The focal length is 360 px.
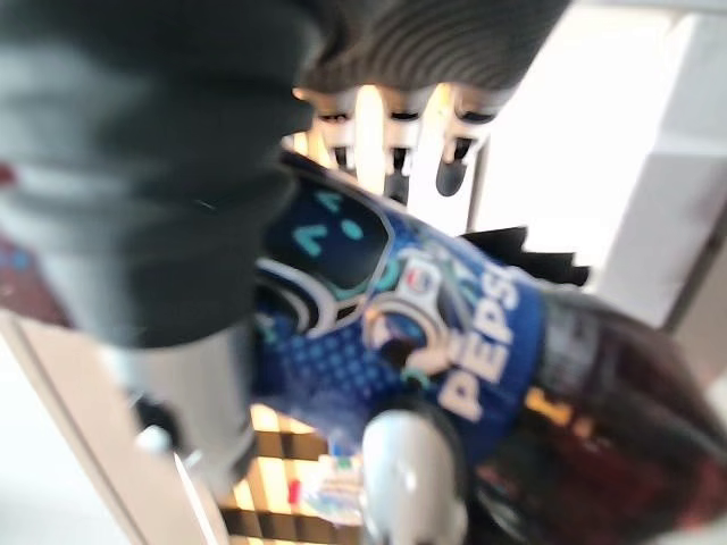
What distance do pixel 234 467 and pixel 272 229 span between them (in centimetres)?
5.1

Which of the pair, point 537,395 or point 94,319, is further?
point 537,395

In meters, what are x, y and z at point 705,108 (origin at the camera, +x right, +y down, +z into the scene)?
(0.161, -0.081, 0.157)

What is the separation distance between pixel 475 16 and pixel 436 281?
50 mm

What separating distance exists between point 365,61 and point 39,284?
3.13 inches

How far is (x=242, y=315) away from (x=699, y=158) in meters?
0.224

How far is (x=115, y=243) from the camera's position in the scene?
4.8 centimetres

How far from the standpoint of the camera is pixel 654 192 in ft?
0.595

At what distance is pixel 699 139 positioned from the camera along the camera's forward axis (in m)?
0.164

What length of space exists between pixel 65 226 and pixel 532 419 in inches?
3.46

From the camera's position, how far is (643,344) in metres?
0.079

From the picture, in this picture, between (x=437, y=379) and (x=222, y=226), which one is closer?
(x=222, y=226)

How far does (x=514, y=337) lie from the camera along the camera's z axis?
75 millimetres

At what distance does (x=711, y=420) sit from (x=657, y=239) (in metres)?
0.156

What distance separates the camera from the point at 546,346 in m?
0.076

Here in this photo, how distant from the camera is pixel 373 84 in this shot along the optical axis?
0.089m

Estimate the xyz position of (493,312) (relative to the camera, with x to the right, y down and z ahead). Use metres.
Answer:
(0.031, 0.005, 0.076)

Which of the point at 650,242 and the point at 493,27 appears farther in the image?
the point at 650,242

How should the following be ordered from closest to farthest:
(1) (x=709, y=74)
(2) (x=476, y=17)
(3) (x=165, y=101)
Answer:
1. (3) (x=165, y=101)
2. (2) (x=476, y=17)
3. (1) (x=709, y=74)

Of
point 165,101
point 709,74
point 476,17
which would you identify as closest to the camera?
point 165,101

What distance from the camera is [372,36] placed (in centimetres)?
6.9

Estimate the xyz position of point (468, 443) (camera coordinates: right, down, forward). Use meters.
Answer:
(0.025, 0.032, 0.075)

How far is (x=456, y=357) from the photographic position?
0.242 ft
